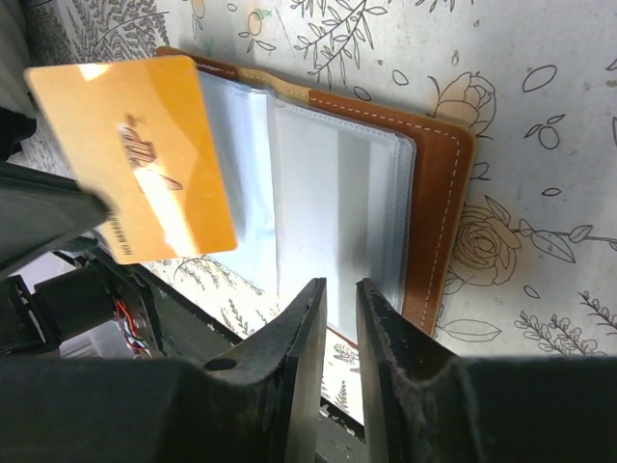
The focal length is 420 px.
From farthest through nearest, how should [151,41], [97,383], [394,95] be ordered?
[151,41] > [394,95] > [97,383]

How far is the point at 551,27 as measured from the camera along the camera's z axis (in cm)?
8.7

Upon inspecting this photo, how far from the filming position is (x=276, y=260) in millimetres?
189

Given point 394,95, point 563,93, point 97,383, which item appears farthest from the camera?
point 394,95

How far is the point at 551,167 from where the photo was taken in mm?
97

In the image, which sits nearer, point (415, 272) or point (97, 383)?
point (97, 383)

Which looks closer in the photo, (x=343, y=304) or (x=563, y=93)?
(x=563, y=93)

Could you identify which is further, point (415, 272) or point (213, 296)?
point (213, 296)

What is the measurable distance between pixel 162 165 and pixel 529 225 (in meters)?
0.13

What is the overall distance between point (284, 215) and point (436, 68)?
83 millimetres

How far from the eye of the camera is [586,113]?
0.287ft

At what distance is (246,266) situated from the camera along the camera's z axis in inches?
8.34

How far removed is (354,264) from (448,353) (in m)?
0.07

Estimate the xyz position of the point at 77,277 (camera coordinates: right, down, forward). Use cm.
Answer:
(-22.4, 4.5, 42.4)

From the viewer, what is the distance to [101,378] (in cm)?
3.4

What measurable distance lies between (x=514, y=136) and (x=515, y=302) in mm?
48

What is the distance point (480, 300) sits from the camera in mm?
125

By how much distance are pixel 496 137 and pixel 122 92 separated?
0.402 feet

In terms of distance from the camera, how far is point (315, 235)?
16.0 cm

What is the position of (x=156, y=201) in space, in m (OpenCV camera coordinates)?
(-0.061, -0.012, 0.173)

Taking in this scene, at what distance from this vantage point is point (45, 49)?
0.36m

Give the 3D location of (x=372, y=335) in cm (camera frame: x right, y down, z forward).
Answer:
(1.4, 2.3, 9.1)

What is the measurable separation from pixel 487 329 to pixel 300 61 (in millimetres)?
111
